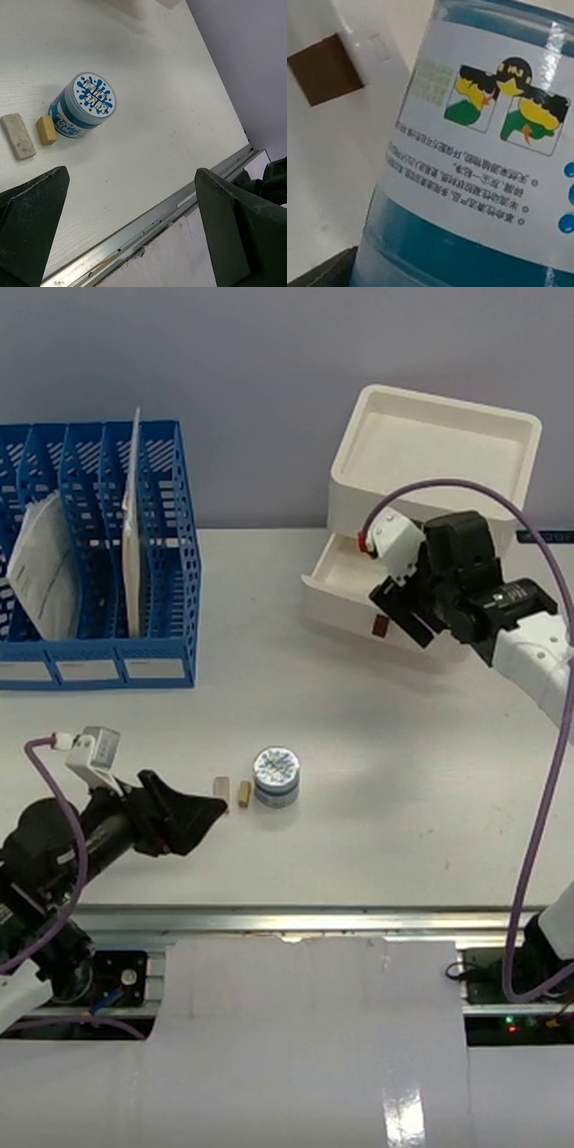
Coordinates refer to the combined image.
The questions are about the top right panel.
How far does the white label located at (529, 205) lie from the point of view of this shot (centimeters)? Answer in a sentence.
Its depth is about 9.7 centimeters.
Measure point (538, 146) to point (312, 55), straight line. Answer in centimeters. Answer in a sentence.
It's about 12.6 centimeters.
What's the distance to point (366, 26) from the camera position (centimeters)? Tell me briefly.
19.0 centimeters, roughly.
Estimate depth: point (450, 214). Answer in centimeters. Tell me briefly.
10.2 centimeters, roughly.
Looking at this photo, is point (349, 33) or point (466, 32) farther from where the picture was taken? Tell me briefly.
Probably point (349, 33).
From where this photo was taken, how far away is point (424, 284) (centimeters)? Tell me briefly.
Somewhere near 10.4 centimeters.
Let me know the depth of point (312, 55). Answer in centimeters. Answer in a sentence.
Its depth is about 20.4 centimeters.
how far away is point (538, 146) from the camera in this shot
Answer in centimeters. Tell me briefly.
Around 9.7 centimeters.
